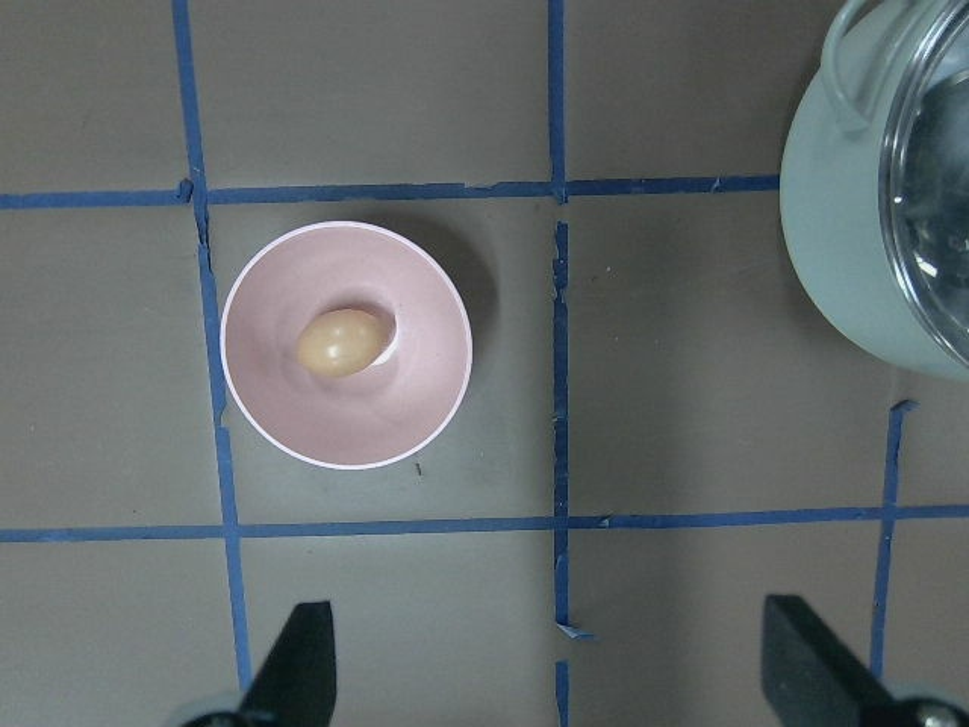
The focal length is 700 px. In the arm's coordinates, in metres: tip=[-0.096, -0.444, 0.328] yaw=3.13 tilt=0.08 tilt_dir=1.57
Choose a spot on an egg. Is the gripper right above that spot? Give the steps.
Egg: pixel (341, 341)
Spot straight below the gripper: (506, 360)
Gap right in the image ≈ -0.105 m
Gap up in the image ≈ 0.020 m
Image right, in the arm's axes = (cos(yaw), sin(yaw)) = (cos(3.13), sin(3.13)) = (-1.000, 0.012)
Image up, in the arm's axes = (-sin(yaw), cos(yaw)) = (-0.012, -1.000)
Move = gap right * image right + gap up * image up = -0.105 * (-1.000, 0.012) + 0.020 * (-0.012, -1.000) = (0.105, -0.021) m
Goal = tip + move = (-0.096, -0.444) + (0.105, -0.021) = (0.009, -0.465) m
Distance to move = sqrt(0.105^2 + (-0.021)^2) = 0.107 m
Lined up (within 0.02 m)? 0.107 >= 0.02, so no
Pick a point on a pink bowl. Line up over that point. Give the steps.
Pink bowl: pixel (371, 417)
Spot straight below the gripper: (506, 360)
Gap right in the image ≈ -0.090 m
Gap up in the image ≈ -0.033 m
Image right, in the arm's axes = (cos(yaw), sin(yaw)) = (cos(3.13), sin(3.13)) = (-1.000, 0.012)
Image up, in the arm's axes = (-sin(yaw), cos(yaw)) = (-0.012, -1.000)
Move = gap right * image right + gap up * image up = -0.090 * (-1.000, 0.012) + (-0.033) * (-0.012, -1.000) = (0.090, 0.032) m
Goal = tip + move = (-0.096, -0.444) + (0.090, 0.032) = (-0.006, -0.412) m
Distance to move = sqrt(0.090^2 + 0.032^2) = 0.096 m
Lined up to begin with (within 0.02 m)? 0.096 >= 0.02, so no
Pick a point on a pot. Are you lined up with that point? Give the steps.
Pot: pixel (875, 152)
Spot straight below the gripper: (506, 360)
Gap right in the image ≈ 0.182 m
Gap up in the image ≈ 0.125 m
Image right, in the arm's axes = (cos(yaw), sin(yaw)) = (cos(3.13), sin(3.13)) = (-1.000, 0.012)
Image up, in the arm's axes = (-sin(yaw), cos(yaw)) = (-0.012, -1.000)
Move = gap right * image right + gap up * image up = 0.182 * (-1.000, 0.012) + 0.125 * (-0.012, -1.000) = (-0.183, -0.123) m
Goal = tip + move = (-0.096, -0.444) + (-0.183, -0.123) = (-0.279, -0.567) m
Distance to move = sqrt((-0.183)^2 + (-0.123)^2) = 0.220 m
Lined up (within 0.02 m)? 0.220 >= 0.02, so no
